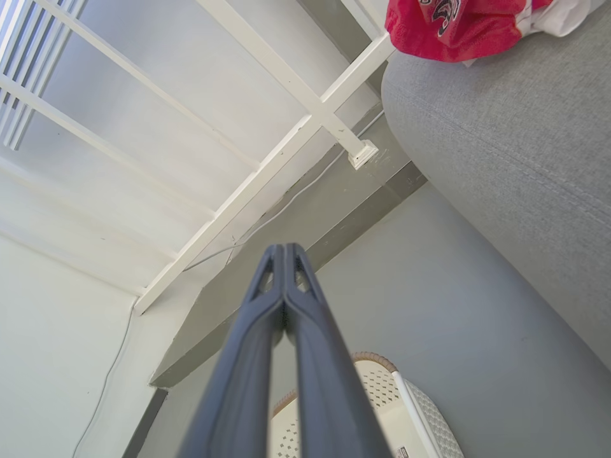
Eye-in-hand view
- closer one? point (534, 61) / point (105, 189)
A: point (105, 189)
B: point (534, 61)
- B: point (534, 61)
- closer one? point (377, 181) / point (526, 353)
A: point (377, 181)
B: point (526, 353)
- B: point (526, 353)
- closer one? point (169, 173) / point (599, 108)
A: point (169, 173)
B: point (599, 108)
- B: point (599, 108)
